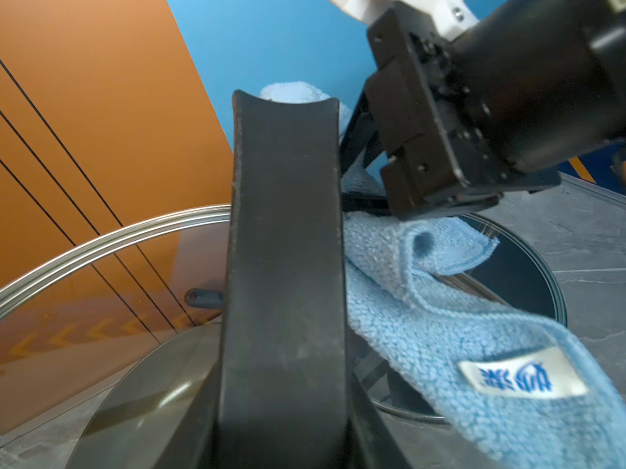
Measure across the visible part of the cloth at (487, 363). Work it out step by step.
Real size ≈ 4.9 cm
Endpoints: (438, 413), (536, 315)
Size in the image = √((536 − 438)² + (413 − 315)²) = 139 px
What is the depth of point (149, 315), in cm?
57.5
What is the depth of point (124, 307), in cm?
55.1
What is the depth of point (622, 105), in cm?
8.5
